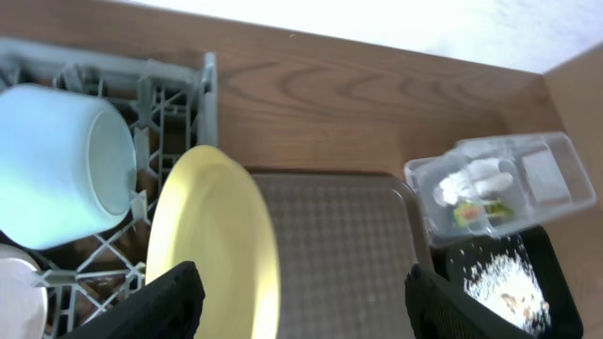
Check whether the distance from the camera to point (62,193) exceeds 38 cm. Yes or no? No
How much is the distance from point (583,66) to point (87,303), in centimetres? About 107 cm, straight-line.
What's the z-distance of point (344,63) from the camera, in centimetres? It's about 51 cm away.
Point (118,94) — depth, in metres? Close to 0.32 m.
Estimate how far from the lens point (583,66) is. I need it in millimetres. 750 mm from the camera.
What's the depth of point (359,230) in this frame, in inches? It's 16 in away.
